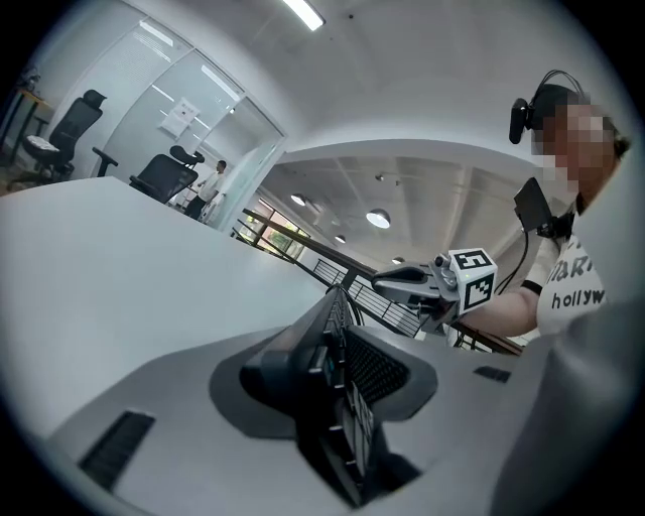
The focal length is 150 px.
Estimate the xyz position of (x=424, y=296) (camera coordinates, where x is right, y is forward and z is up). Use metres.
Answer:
(0.143, 0.183, -0.058)

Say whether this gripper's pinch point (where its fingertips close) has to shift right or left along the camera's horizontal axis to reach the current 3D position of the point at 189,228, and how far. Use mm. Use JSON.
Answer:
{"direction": "left", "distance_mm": 408}

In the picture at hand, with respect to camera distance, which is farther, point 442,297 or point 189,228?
point 189,228

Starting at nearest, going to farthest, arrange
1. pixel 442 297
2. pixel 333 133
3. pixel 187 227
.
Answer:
pixel 442 297, pixel 187 227, pixel 333 133

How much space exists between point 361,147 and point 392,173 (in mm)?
2081

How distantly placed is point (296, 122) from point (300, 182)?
11.338 feet

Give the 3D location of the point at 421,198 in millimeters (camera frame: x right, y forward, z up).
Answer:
(2420, 3159, 1372)

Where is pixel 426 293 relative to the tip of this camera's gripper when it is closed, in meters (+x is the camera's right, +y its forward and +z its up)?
(0.137, 0.072, 0.000)

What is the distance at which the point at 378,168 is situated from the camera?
125.33 inches

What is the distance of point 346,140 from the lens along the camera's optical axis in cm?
148.9

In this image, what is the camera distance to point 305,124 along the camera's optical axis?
2.22m

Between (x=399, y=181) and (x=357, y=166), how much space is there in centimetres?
111.4

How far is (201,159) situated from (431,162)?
11.491 feet

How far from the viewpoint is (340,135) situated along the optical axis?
162.7 centimetres

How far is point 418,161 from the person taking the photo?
2.43m

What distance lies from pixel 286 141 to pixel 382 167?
2.19 meters

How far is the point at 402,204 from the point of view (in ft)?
12.38

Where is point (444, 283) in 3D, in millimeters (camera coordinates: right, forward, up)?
(179, 183, -42)

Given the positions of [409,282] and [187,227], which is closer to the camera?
[409,282]

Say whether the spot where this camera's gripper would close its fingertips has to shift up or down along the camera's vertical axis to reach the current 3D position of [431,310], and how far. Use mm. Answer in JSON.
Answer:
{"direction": "down", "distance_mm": 30}

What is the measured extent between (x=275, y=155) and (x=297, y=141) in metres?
0.49

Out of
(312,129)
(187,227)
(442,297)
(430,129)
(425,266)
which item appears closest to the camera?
(442,297)

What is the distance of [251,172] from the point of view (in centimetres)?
215.9

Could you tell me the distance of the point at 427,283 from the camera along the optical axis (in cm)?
19.5

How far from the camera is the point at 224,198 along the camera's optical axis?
2498 millimetres

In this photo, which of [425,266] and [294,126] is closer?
[425,266]

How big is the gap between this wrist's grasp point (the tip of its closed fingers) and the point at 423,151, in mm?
1629
